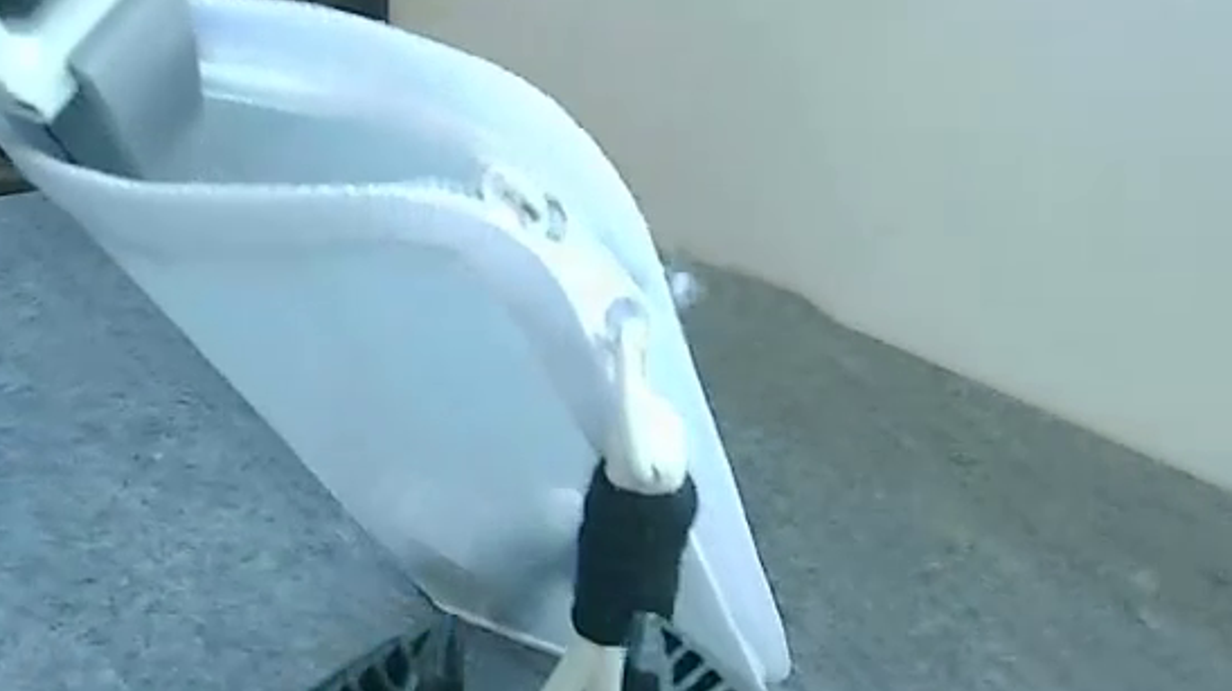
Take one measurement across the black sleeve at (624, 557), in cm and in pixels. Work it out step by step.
Physical size ≈ 1.5 cm
Edges: (577, 549), (679, 568)
Size in the image = √((679 − 577)² + (568 − 549)²) = 104 px
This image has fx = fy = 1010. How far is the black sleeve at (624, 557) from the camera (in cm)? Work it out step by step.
Depth = focal length × physical size ÷ size in the image = 1010 × 1.5 ÷ 104 = 14.6 cm
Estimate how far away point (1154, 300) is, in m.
0.425
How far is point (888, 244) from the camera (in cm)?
50.3
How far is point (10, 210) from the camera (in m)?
0.584
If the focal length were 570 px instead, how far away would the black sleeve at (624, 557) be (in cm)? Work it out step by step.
Depth = focal length × physical size ÷ size in the image = 570 × 1.5 ÷ 104 = 8.2 cm
